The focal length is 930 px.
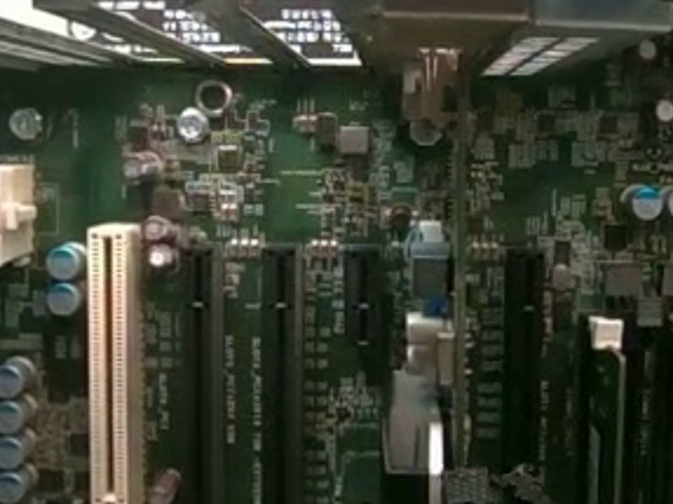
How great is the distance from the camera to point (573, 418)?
237 mm

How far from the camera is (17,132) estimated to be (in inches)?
9.46

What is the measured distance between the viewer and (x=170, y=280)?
0.788 ft

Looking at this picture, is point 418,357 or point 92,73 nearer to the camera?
point 418,357

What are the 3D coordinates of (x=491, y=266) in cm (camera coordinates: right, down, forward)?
(4.0, 0.4, 23.5)

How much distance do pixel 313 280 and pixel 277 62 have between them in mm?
57

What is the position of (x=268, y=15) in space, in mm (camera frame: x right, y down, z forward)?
(-10, -37, 144)

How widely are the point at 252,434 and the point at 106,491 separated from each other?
3.7 centimetres

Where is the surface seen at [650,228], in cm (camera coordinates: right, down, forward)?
(8.1, -0.6, 23.1)

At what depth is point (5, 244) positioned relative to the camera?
0.227m

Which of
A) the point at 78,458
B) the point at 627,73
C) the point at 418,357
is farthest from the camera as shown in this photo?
the point at 78,458

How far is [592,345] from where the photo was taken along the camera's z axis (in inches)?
8.82

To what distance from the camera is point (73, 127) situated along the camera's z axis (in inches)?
9.42

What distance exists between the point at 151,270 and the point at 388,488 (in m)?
0.097

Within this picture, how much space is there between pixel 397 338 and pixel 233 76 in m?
0.079

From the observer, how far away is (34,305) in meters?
0.244

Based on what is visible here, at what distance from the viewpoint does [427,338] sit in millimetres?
175

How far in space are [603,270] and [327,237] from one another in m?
0.071

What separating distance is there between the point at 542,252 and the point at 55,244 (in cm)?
12.3

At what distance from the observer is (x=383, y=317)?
9.46 inches

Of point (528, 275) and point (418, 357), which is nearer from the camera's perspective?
point (418, 357)

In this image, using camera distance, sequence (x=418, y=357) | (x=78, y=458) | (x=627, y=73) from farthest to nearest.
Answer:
(x=78, y=458), (x=627, y=73), (x=418, y=357)

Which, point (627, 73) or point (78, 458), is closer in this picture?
point (627, 73)
